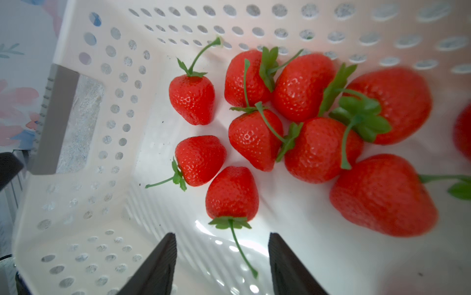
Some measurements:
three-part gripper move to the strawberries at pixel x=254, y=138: Right 19 mm, up 44 mm and forward 39 mm
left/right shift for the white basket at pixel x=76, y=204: Left 140 mm
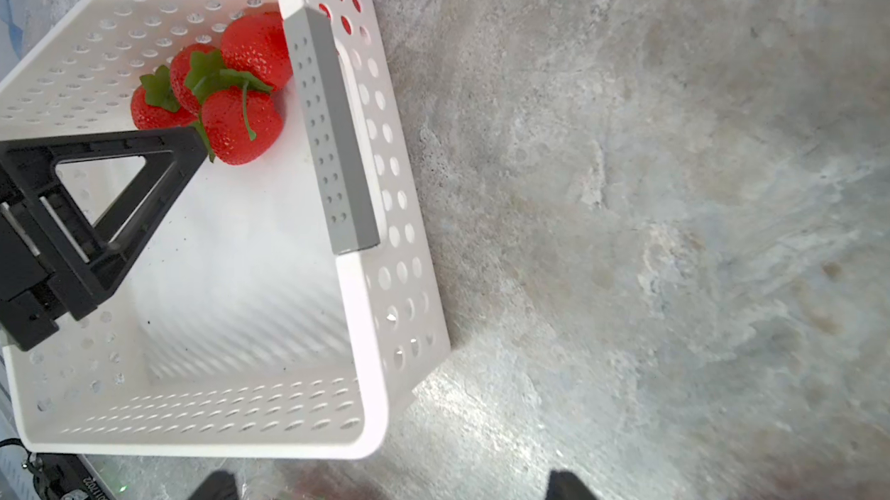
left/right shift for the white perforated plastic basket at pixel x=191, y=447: Left 93 mm
